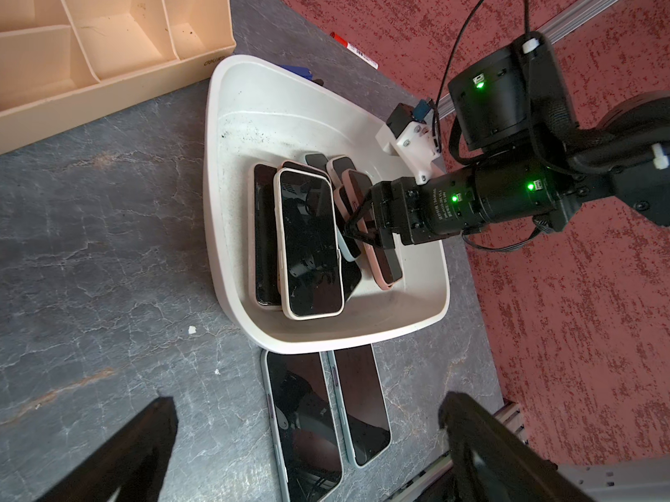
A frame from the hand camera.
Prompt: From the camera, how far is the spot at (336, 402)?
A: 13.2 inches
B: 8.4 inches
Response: A

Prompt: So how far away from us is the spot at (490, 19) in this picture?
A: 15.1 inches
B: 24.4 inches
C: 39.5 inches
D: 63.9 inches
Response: B

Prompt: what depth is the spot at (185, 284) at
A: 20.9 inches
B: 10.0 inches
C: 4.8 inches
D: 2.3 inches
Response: B

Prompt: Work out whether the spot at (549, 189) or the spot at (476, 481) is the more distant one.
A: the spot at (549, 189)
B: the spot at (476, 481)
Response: A

